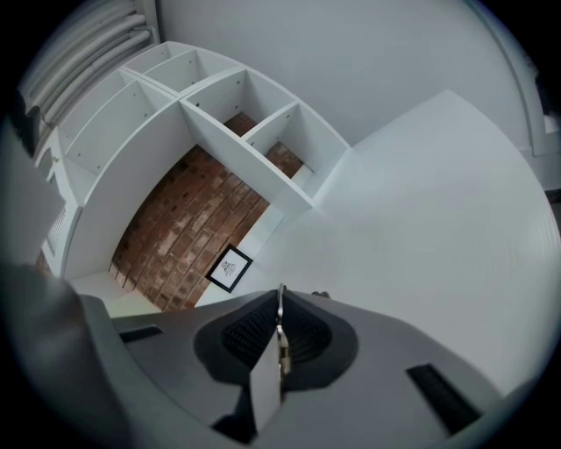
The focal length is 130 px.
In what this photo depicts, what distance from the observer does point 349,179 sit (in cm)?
28.3

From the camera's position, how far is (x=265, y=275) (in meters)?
0.318

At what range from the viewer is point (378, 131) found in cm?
30.5

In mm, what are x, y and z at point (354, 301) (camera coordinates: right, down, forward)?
(66, 70, 103)

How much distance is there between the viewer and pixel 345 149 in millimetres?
420

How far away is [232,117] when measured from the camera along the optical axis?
1.909 ft

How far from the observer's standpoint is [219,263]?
0.443 metres

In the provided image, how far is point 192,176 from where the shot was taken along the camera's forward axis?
512 mm

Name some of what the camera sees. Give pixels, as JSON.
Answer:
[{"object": "clip", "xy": [267, 378]}]

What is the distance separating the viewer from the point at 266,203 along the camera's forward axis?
0.625 metres

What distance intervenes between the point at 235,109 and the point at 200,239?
1.994 feet

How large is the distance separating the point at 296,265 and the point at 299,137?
0.513m

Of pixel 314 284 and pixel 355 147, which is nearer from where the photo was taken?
pixel 314 284

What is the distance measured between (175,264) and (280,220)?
50.1 centimetres

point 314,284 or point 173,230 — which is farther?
point 173,230

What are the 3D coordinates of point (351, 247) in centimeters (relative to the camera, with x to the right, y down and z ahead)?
(8.6, 2.9, 15.3)

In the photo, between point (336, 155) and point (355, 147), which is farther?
point (336, 155)

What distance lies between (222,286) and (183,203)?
0.391 meters
